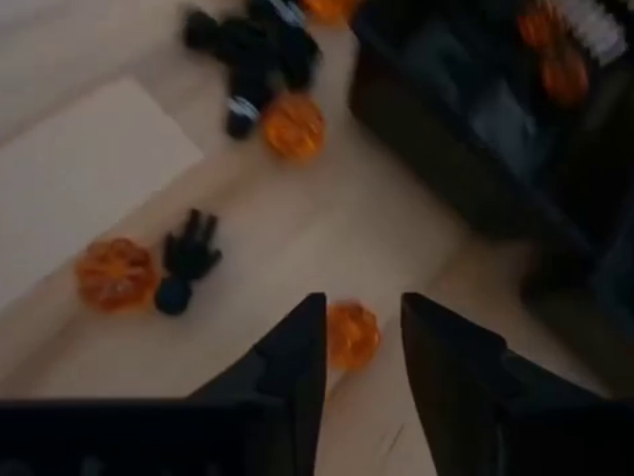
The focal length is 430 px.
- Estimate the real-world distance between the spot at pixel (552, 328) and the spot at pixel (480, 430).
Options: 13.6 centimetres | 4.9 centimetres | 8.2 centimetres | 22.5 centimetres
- 13.6 centimetres
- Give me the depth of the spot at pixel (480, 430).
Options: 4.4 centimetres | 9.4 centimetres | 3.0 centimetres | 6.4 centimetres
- 6.4 centimetres
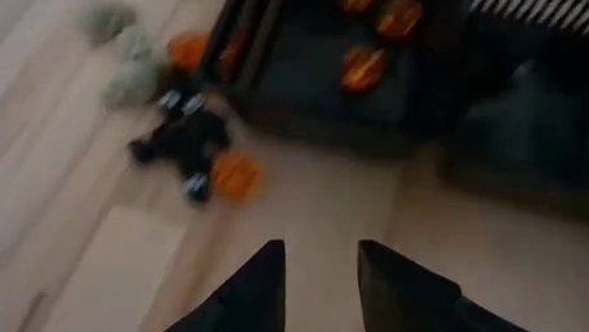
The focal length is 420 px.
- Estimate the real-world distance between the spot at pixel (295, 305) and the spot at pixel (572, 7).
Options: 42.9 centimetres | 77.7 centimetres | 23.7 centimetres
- 23.7 centimetres
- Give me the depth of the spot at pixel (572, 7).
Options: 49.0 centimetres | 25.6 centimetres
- 25.6 centimetres
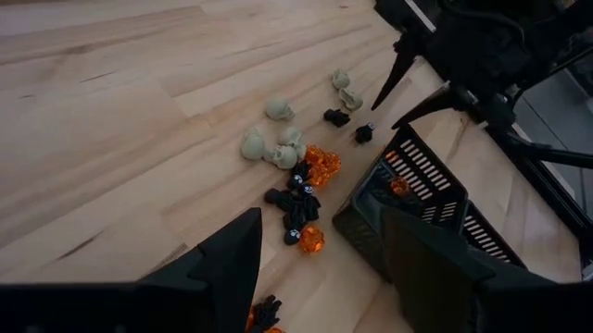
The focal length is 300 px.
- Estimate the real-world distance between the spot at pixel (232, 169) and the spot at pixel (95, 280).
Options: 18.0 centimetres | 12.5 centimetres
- 12.5 centimetres
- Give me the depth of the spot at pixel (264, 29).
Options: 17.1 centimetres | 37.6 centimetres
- 37.6 centimetres
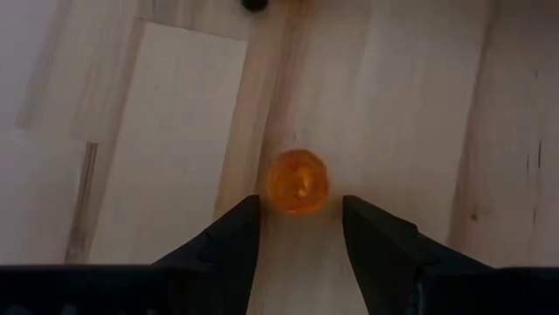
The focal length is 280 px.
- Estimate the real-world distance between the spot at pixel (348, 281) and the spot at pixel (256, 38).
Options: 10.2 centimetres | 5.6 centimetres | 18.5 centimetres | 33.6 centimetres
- 10.2 centimetres
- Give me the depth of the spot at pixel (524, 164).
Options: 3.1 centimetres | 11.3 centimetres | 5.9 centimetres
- 11.3 centimetres
